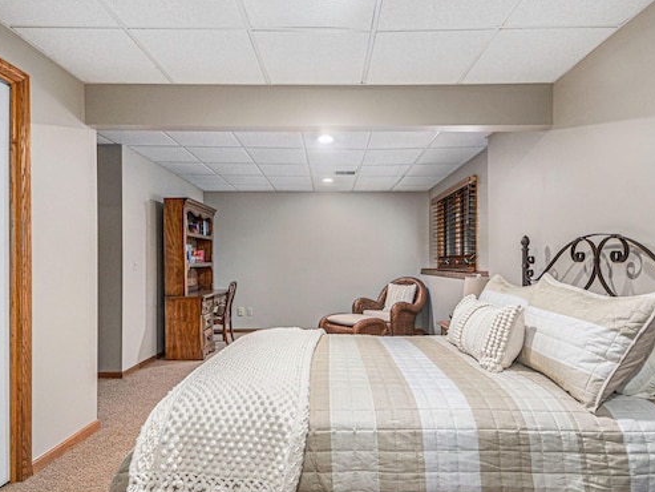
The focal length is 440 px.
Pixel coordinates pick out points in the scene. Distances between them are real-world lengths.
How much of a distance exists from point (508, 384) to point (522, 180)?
6.90ft

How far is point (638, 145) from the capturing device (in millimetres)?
2091

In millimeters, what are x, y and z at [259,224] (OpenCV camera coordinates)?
(-1111, -355, 7244)

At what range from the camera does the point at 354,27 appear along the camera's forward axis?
7.46 feet

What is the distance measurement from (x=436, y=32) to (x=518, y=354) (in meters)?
1.68

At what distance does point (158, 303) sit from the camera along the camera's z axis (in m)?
5.48

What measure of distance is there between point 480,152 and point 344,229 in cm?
299

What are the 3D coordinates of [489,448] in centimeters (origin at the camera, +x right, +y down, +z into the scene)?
(54, 68, 144)

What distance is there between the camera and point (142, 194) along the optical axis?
504cm

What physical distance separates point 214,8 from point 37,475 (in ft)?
8.76

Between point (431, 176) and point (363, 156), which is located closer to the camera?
point (363, 156)

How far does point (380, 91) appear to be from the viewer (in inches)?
119

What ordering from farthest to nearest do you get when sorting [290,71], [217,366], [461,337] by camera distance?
[290,71], [461,337], [217,366]

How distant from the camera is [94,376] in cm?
310

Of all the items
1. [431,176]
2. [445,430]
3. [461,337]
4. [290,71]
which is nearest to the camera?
[445,430]

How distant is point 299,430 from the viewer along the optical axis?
144 centimetres

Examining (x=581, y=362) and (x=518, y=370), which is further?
(x=518, y=370)

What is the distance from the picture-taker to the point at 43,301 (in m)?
2.57

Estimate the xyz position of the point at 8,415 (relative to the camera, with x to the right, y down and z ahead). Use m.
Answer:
(-1.71, 0.91, 2.35)

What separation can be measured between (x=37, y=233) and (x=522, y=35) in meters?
2.90

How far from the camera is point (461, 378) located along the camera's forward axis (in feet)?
5.98

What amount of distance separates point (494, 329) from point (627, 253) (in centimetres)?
79

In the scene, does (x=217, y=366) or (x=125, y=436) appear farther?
(x=125, y=436)
